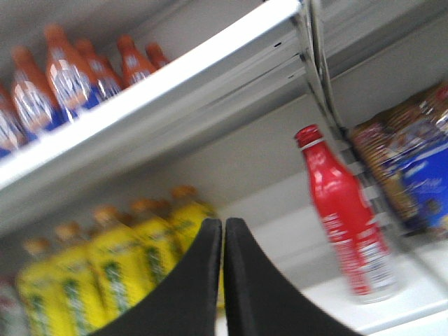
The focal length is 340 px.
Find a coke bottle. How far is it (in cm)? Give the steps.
Location: (342, 209)
Endpoints: (307, 127), (378, 289)
Size in the image = √((378 - 307)² + (289 - 127)²) = 177 px
True size ≈ 18.0 cm
Depth = focal length × true size / size in the image = 340 × 18.0 / 177 = 34.6 cm
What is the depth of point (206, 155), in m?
0.722
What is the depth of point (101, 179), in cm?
64.5
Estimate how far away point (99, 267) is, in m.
0.481
